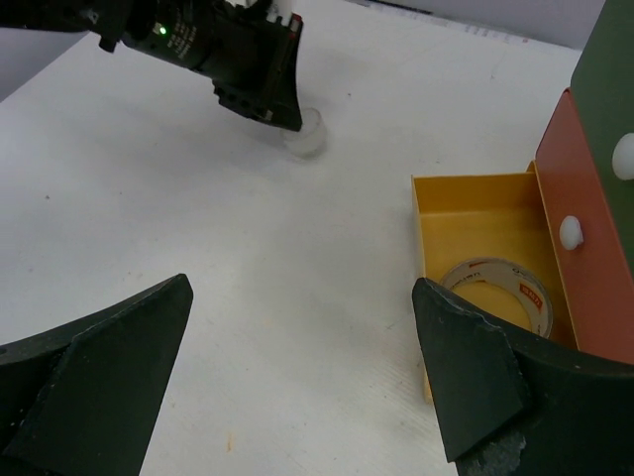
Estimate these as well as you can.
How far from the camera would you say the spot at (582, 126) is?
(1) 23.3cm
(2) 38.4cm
1
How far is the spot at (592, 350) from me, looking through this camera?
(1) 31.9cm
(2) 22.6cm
2
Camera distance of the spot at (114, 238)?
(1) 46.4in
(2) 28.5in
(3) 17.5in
3
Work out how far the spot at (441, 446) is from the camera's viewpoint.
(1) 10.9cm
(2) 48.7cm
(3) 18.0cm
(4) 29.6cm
4
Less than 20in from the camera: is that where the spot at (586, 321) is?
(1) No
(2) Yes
2
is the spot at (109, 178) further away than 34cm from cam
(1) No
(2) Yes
2
